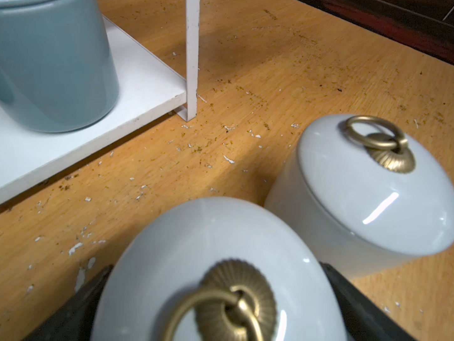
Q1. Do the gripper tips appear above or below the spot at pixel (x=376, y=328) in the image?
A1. Above.

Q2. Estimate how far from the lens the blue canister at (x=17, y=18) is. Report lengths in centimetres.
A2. 9.1 cm.

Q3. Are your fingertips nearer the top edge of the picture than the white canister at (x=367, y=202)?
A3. No.

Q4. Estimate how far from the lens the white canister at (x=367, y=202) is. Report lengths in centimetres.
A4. 8.6 cm.

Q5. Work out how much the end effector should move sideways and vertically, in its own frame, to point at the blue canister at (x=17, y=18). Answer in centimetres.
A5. Left by 8.4 cm, up by 9.6 cm.

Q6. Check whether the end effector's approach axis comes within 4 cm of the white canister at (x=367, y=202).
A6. No.

